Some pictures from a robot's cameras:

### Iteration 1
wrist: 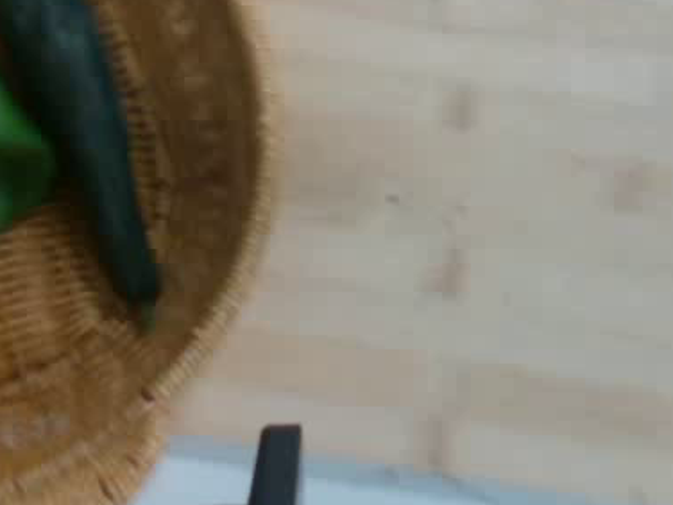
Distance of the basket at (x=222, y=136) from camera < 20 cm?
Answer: No.
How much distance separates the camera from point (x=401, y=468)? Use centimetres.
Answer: 42.2
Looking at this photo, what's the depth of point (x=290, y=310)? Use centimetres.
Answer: 43.5

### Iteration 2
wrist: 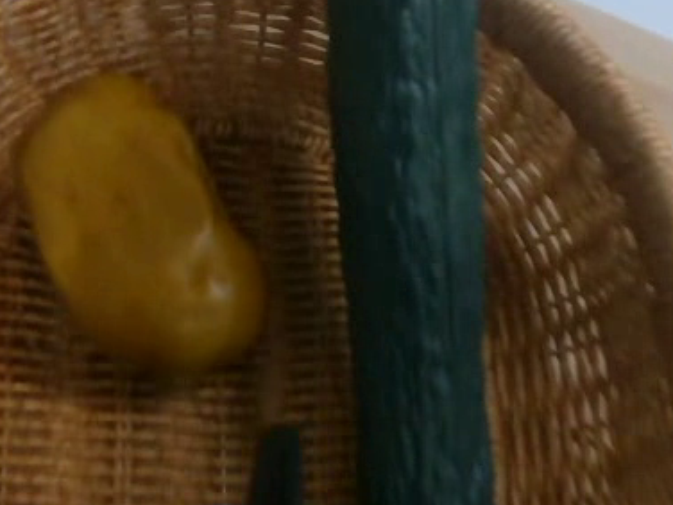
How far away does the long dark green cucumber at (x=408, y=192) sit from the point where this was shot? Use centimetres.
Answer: 25.7
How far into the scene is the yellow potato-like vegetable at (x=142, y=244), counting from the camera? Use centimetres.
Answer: 28.3
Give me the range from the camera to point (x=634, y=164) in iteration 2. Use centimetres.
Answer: 28.5
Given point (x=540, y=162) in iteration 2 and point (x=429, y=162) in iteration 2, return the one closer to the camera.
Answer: point (x=429, y=162) in iteration 2
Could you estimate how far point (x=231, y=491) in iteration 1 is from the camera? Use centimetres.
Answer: 41.9
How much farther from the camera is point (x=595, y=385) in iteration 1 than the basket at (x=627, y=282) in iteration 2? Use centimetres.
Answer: 14.1
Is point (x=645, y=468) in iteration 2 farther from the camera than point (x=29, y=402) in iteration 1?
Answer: No.
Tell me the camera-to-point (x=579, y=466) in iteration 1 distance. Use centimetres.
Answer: 42.4
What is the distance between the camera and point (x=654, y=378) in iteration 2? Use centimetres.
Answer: 27.8
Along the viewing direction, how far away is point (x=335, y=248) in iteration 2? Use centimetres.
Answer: 33.6
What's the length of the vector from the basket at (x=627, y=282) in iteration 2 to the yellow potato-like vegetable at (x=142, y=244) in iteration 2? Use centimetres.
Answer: 12.9
